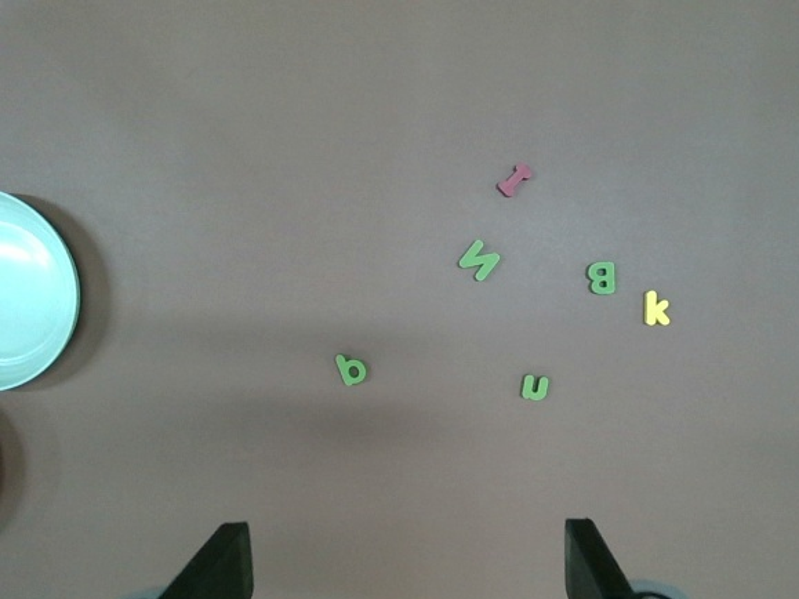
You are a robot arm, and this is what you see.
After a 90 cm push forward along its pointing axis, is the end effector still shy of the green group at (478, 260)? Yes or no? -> No
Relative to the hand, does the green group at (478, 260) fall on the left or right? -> Right
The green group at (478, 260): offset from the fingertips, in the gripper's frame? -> 4.7 cm right / 8.9 cm up / 36.6 cm forward
